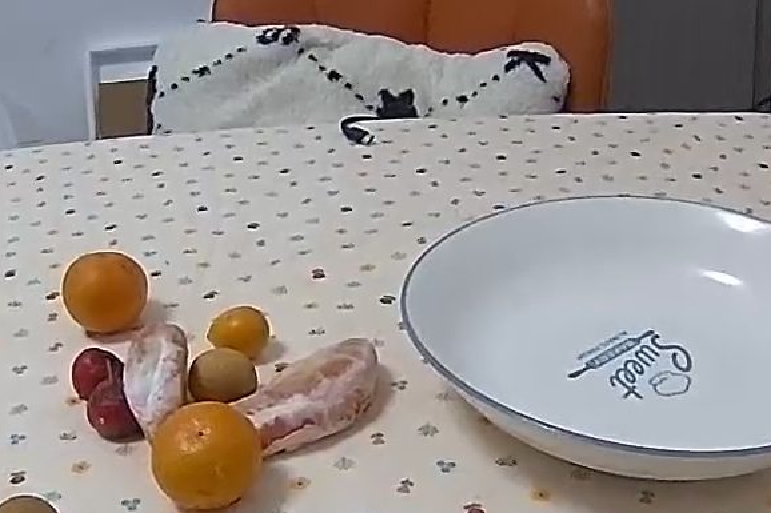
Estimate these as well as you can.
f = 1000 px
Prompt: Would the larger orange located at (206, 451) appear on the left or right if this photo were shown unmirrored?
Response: Left

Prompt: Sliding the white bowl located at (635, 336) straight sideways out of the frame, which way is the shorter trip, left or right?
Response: Right

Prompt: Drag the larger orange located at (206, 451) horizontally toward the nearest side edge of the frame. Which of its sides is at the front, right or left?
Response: Left

